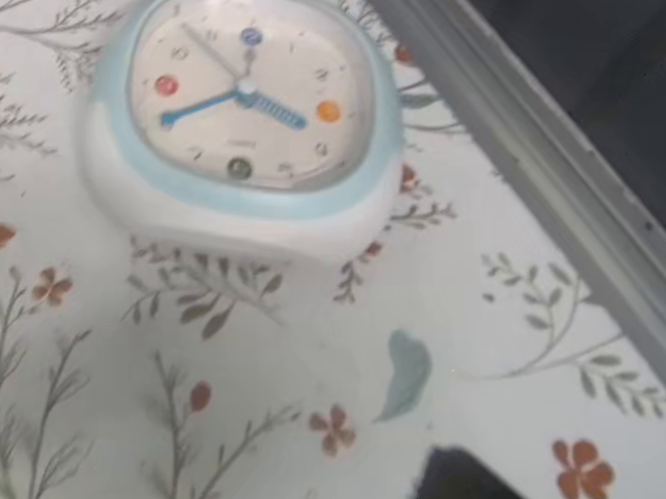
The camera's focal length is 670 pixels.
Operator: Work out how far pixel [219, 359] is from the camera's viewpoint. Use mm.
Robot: About 217 mm.
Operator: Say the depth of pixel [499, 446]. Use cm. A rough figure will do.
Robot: I'd estimate 23 cm.
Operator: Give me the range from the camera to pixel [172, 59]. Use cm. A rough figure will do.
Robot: Pixel [172, 59] sits about 21 cm away.
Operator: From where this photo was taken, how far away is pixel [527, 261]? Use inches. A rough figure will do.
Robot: It's about 10 in away.
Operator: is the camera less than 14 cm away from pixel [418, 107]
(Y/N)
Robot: N
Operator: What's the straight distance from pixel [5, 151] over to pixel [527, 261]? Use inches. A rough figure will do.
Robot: Looks like 7 in.
